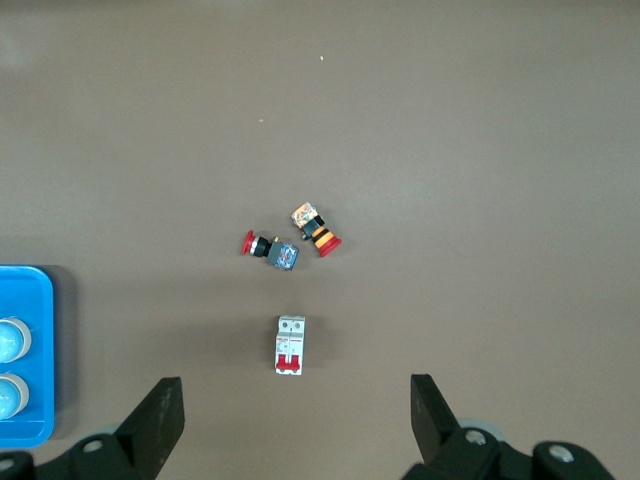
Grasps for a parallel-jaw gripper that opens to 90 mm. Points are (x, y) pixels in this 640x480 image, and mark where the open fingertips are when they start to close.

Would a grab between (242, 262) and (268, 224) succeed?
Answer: Yes

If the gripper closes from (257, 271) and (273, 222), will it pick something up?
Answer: Yes

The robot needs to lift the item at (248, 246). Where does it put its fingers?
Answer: [[265, 266], [277, 233]]

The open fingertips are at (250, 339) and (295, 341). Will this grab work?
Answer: No

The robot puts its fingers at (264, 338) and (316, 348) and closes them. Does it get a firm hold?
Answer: Yes

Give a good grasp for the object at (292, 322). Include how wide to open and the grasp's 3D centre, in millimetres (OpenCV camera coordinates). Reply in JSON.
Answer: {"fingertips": [[271, 343], [311, 345]], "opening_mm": 56, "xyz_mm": [-44, 144, 543]}

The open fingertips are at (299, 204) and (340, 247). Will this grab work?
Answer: Yes

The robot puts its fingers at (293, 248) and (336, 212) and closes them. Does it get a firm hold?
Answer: No

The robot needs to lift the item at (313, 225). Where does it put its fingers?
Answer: [[296, 206], [335, 251]]

